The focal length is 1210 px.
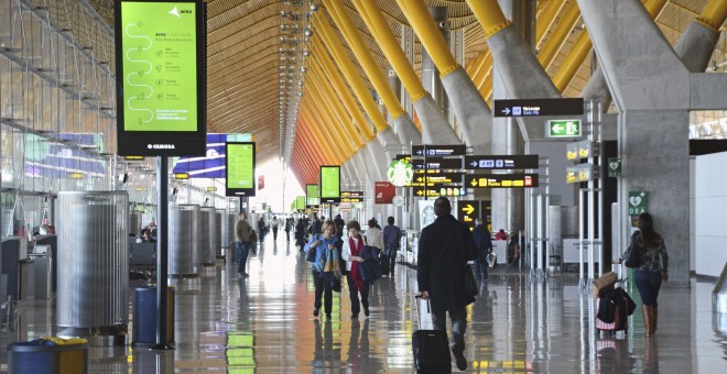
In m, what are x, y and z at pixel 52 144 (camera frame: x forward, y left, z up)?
(30.38, 7.83, 1.07)

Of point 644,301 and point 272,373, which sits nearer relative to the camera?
point 272,373

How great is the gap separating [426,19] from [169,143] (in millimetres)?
26445

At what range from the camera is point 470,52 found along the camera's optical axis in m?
76.2

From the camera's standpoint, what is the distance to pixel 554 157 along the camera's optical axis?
2944 centimetres

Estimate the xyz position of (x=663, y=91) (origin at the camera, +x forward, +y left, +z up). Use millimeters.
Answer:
(24516, -6097, 1935)

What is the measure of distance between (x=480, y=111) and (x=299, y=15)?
886 inches

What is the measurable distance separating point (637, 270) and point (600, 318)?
2.33 ft

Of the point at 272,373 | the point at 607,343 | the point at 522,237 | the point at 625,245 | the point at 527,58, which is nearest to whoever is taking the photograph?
the point at 272,373

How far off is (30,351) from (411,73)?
3746cm

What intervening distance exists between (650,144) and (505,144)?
12449 mm

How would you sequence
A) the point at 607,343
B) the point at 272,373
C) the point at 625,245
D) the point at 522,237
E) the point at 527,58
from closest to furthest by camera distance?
1. the point at 272,373
2. the point at 607,343
3. the point at 625,245
4. the point at 527,58
5. the point at 522,237

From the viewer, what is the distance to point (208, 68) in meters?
71.9

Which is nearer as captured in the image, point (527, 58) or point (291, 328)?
point (291, 328)

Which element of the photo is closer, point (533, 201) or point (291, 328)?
point (291, 328)

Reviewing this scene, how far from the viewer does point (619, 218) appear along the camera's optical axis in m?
25.1

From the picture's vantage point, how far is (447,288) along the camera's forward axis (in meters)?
10.4

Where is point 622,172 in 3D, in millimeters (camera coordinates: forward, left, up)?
(25125, -5400, 310)

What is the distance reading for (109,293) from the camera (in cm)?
1366

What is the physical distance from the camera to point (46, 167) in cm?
2953

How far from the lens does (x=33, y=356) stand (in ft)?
24.2

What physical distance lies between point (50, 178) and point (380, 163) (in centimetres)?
3446

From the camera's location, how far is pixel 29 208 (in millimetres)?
27938
